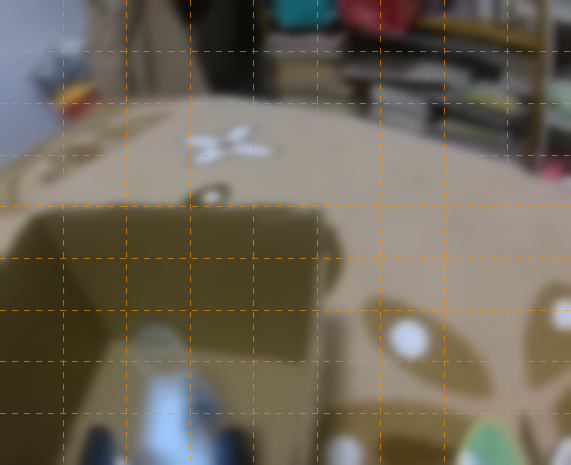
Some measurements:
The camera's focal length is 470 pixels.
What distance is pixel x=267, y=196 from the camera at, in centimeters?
38.8
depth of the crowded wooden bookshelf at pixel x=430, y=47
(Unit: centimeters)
103.5
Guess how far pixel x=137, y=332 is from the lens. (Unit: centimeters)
26.5
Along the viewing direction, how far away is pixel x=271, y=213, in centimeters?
19.3
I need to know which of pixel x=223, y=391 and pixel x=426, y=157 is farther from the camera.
pixel x=426, y=157
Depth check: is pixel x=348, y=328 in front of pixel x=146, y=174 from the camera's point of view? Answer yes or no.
yes
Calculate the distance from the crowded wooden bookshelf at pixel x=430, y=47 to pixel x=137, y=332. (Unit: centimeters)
103.0
